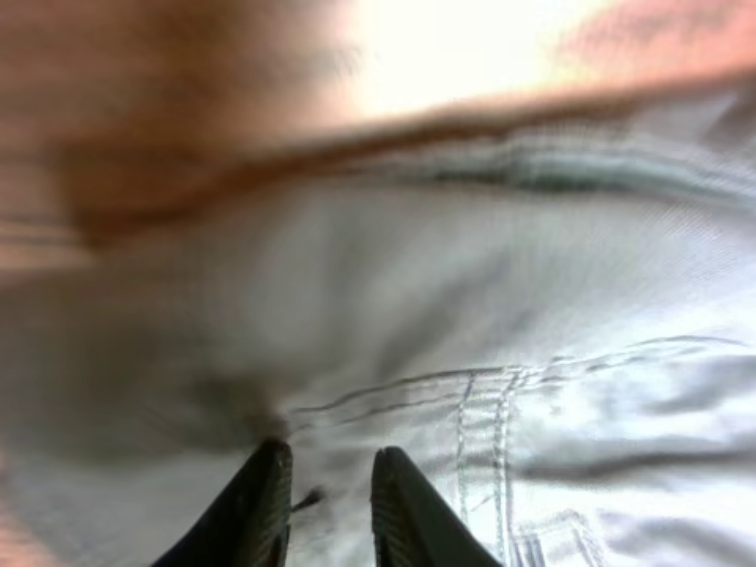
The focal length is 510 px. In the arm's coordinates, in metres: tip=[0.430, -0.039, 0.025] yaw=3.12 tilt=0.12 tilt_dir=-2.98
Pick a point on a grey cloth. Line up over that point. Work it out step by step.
Grey cloth: at (528, 304)
Going straight down, the gripper lands at: (317, 381)
Gap right in the image ≈ 0.048 m
Gap up in the image ≈ 0.019 m
Image right, in the arm's axes = (cos(yaw), sin(yaw)) = (cos(3.12), sin(3.12)) = (-1.000, 0.022)
Image up, in the arm's axes = (-sin(yaw), cos(yaw)) = (-0.022, -1.000)
Move = gap right * image right + gap up * image up = 0.048 * (-1.000, 0.022) + 0.019 * (-0.022, -1.000) = (-0.048, -0.018) m
New position = tip + move = (0.430, -0.039) + (-0.048, -0.018) = (0.382, -0.057) m
Distance to move = sqrt((-0.048)^2 + (-0.018)^2) = 0.051 m
Lined up before moving (within 0.02 m)? 0.051 >= 0.02, so no
